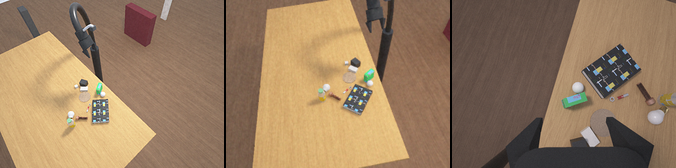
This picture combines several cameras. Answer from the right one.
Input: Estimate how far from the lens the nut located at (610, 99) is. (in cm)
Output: 54.1 centimeters
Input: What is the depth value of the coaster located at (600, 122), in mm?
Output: 526 millimeters
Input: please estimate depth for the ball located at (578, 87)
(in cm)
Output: 50.6 centimeters
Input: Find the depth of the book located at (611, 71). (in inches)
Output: 21.3 inches
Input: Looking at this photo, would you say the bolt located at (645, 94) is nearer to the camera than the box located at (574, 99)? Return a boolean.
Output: false
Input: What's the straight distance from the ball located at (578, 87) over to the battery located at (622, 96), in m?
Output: 0.174 meters
